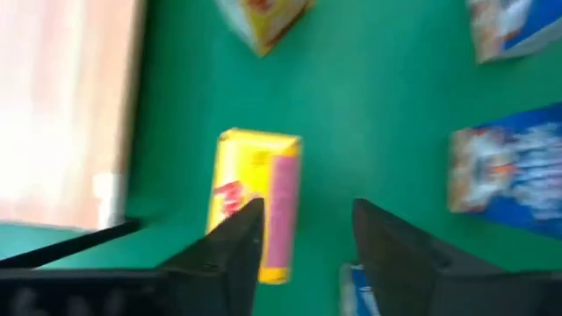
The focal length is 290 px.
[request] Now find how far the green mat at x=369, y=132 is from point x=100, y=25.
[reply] 9.8 inches
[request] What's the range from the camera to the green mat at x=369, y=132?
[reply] 10.3 inches
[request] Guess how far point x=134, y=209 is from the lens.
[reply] 10.8 inches
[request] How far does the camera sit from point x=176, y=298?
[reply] 1.5 inches
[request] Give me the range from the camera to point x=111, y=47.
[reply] 9.2 inches
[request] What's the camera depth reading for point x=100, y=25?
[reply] 9.2 inches
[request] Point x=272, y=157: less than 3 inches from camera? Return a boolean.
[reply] False
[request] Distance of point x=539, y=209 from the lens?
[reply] 6.3 inches
